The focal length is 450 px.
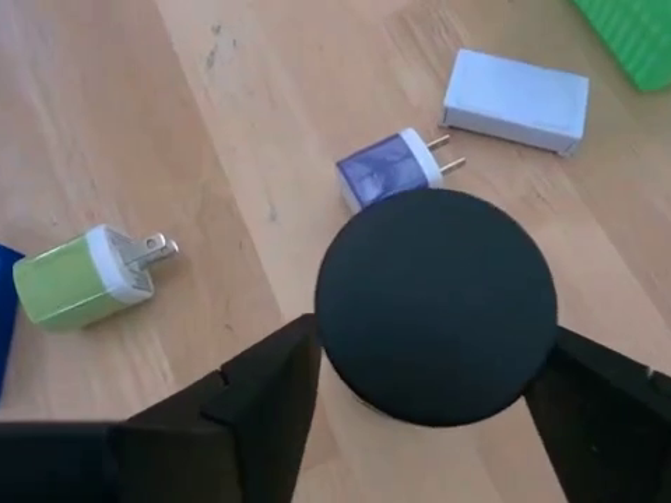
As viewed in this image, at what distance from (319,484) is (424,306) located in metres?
0.112

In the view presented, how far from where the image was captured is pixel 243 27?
0.785 feet

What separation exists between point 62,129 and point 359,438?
196mm

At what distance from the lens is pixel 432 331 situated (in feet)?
0.269

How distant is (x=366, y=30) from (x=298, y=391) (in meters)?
0.206

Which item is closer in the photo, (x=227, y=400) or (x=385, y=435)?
(x=227, y=400)

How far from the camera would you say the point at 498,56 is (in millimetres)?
223

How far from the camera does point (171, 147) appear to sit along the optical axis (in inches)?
8.56

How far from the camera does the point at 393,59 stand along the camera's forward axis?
0.227 meters

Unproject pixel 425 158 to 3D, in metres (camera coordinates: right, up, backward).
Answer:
(0.035, 0.036, -0.172)

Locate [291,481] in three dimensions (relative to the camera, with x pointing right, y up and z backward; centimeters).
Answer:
(-0.8, -4.3, -8.4)

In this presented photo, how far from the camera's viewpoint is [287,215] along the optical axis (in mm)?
201

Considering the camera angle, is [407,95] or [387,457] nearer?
[387,457]

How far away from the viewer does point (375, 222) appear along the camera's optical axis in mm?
90

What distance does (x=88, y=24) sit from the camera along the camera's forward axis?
246 millimetres

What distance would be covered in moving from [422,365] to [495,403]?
14 millimetres

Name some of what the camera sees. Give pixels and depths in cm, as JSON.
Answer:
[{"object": "white block", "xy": [515, 99], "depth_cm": 19.4}, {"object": "purple plug", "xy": [387, 171], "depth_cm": 17.3}, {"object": "green plug", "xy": [78, 274], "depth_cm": 16.7}]

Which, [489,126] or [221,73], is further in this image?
[221,73]
